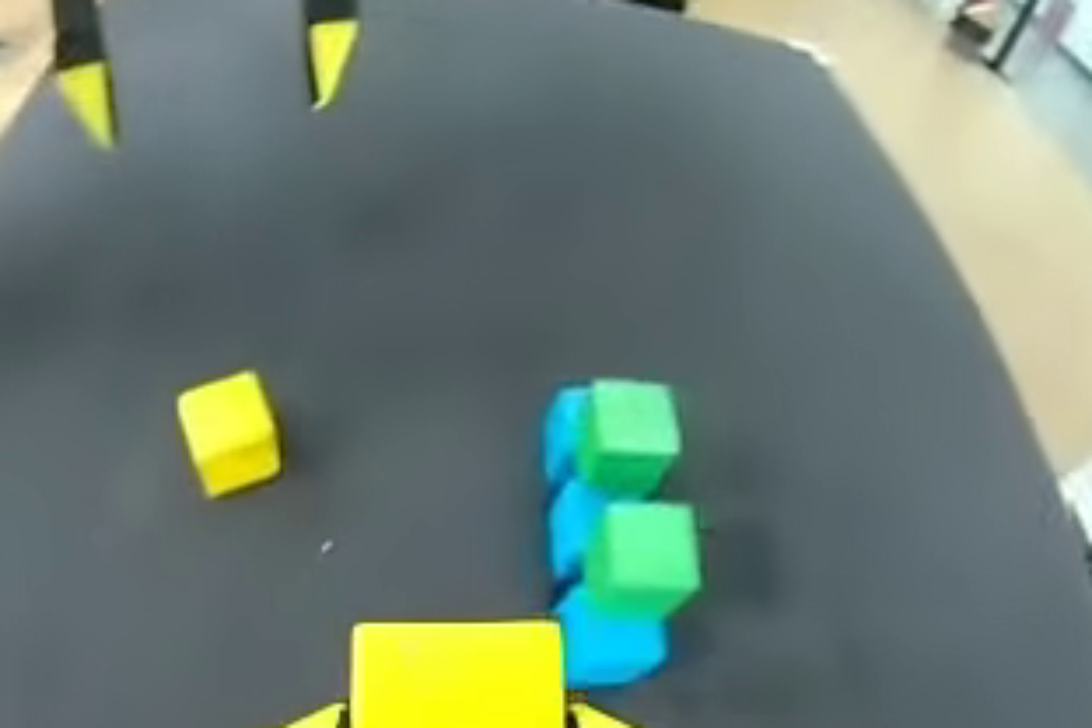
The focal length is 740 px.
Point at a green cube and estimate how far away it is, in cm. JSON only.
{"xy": [645, 561], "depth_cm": 22.7}
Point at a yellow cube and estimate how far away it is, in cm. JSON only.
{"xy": [232, 439], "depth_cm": 26.0}
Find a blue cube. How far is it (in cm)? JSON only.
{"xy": [614, 649], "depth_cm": 24.2}
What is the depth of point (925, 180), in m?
2.099
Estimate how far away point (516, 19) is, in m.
0.535
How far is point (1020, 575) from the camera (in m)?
0.321
